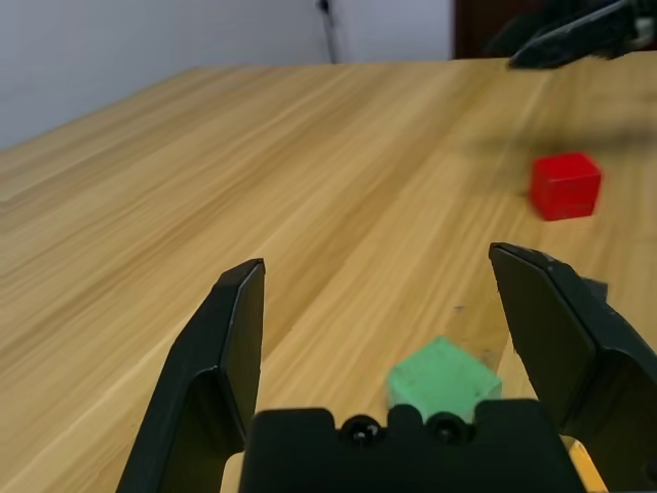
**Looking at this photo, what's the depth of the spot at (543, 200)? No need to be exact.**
approx. 33 cm

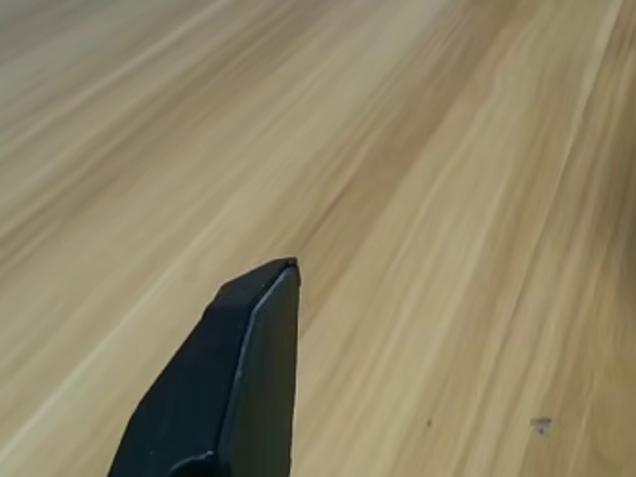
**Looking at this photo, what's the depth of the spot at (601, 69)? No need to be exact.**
approx. 43 cm

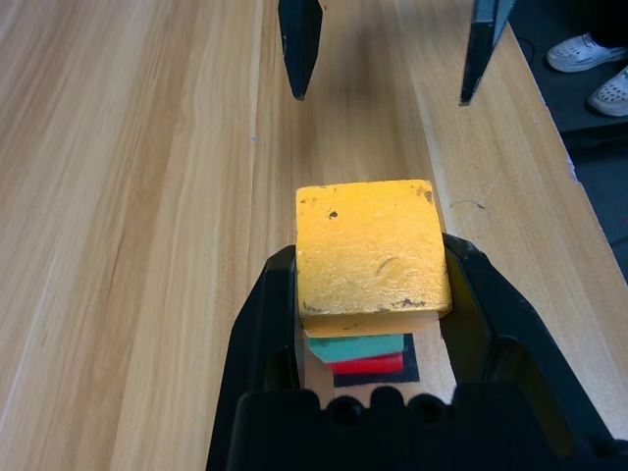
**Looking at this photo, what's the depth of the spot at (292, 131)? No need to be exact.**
approx. 32 cm

